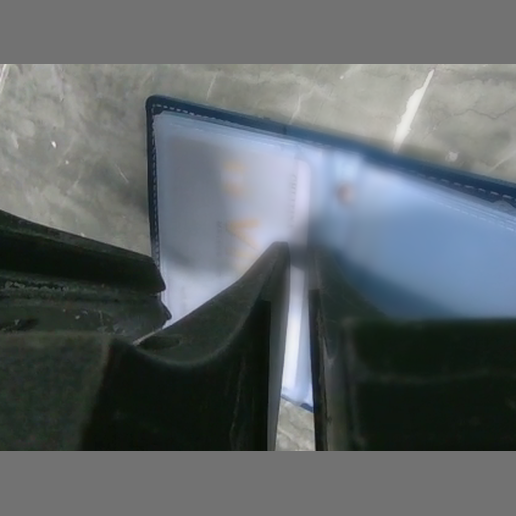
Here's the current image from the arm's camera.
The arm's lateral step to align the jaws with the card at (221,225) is 1.2 in left.
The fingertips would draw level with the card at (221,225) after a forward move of 0.6 in.
